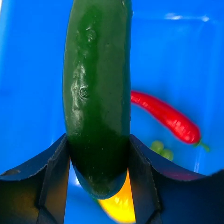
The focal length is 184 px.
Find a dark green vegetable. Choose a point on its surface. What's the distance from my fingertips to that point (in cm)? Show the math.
Where the fingertips would meet: pixel (98, 138), depth ≈ 14.9 cm
Dark green vegetable: pixel (97, 84), depth ≈ 10.8 cm
Forward = object depth − fingertip depth = 10.8 − 14.9 = -4.1 cm
Right of the fingertips ≈ -0.1 cm
Down from the fingertips ≈ -3.7 cm
Distance = √(forward² + right² + down²) = √((-4.1)² + (-0.1)² + (-3.7)²) = 5.5 cm
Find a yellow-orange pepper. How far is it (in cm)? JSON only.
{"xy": [120, 206], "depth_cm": 23.5}
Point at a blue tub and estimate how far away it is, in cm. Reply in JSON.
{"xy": [15, 93], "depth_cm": 24.7}
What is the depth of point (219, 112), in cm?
23.5
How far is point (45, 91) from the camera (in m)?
0.294
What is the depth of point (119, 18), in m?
0.106
